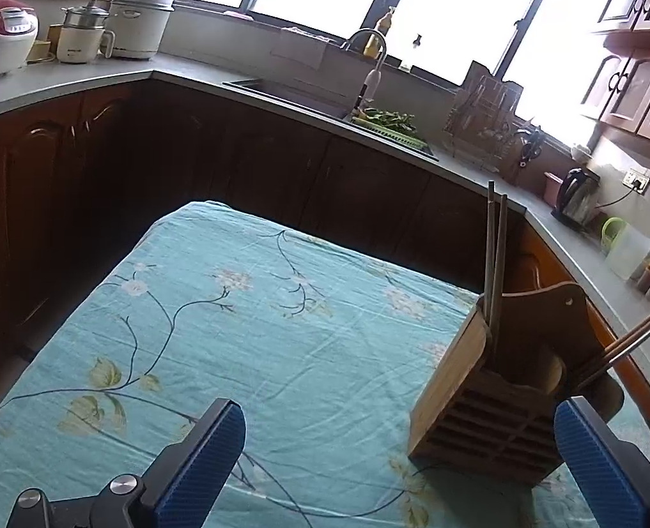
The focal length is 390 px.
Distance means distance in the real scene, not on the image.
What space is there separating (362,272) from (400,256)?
2.837 ft

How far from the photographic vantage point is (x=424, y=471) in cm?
31.0

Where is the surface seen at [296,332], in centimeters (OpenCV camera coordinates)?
(-3.1, 7.2, 41.8)

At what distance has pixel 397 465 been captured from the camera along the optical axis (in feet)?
1.013

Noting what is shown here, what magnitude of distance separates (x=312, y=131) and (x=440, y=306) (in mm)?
854

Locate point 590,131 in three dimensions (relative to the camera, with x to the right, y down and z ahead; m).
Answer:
(1.285, -0.695, 1.608)

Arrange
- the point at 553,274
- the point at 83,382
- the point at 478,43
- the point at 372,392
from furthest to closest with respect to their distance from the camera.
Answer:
the point at 478,43 → the point at 553,274 → the point at 372,392 → the point at 83,382

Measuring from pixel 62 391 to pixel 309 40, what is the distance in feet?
5.536

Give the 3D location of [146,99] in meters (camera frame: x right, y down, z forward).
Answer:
(-0.651, -0.577, 1.244)

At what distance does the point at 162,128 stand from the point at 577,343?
1386mm

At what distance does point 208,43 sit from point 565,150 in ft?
5.953

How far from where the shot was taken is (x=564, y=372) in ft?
0.863

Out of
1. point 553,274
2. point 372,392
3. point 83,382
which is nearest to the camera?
point 83,382

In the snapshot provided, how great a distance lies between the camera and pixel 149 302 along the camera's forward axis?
0.384 m

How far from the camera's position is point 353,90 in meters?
1.625

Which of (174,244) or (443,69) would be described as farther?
(443,69)

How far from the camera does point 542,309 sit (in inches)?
11.86

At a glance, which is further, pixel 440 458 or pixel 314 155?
pixel 314 155

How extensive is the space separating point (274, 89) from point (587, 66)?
1.503 meters

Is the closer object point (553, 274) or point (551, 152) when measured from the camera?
point (553, 274)

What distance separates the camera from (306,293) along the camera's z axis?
486 millimetres

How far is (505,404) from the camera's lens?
277mm

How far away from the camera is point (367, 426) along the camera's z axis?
0.339 metres
